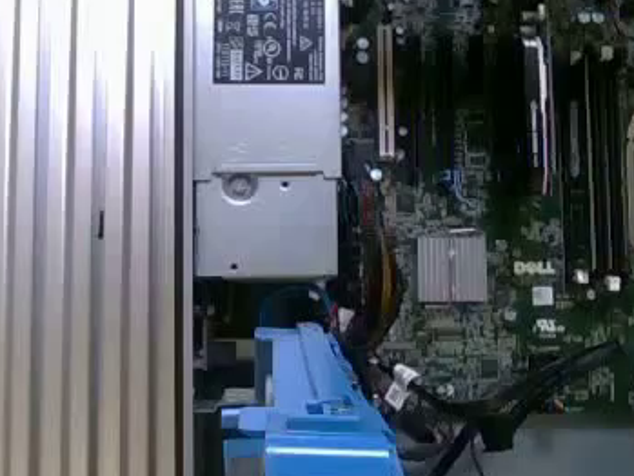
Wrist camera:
(1) How far is pixel (168, 366) from where the picture was taken (centimeters)? Just the number.
Solution: 47.0
(2) distance pixel (554, 335) and pixel (445, 455)
[centimeters] Just the number.
Solution: 10.3
(3) How far is it from pixel (458, 117) over to pixel (164, 79) (centimeters)? Just the number.
Solution: 19.8
(4) Tell me which of pixel (554, 335) and pixel (209, 42) is more distant from the lens.
Solution: pixel (554, 335)
(5) What is the distance between the camera and pixel (164, 79) (centimeters)? Just the number.
Solution: 48.9
(6) For the log: distance between pixel (209, 42) and pixel (168, 366) (centimeters)? Just the number.
Solution: 23.4
(7) the depth at pixel (458, 117) (centimeters)? Just the number.
Solution: 47.4
(8) I need to know if pixel (445, 455) is closer than 20 centimeters to the camera. Answer yes or no.
Solution: no
